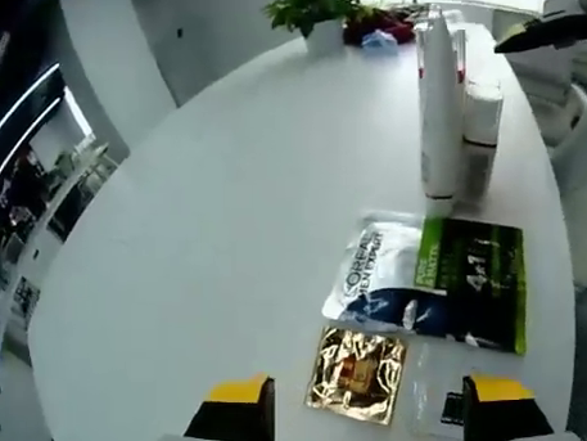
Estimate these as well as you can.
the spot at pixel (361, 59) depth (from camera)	0.67 m
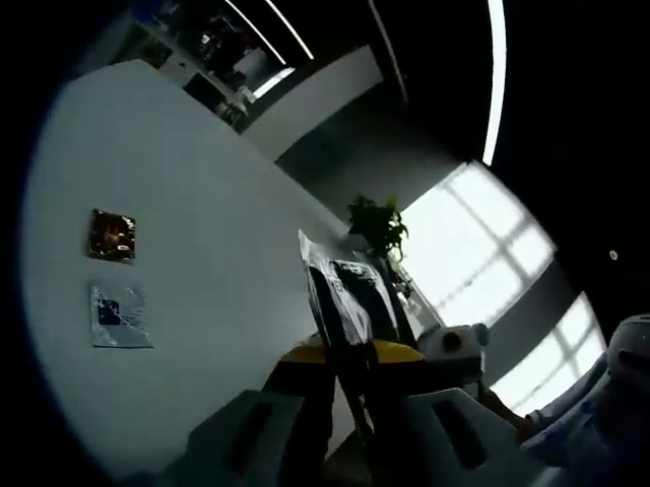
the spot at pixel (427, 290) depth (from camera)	2.29 m
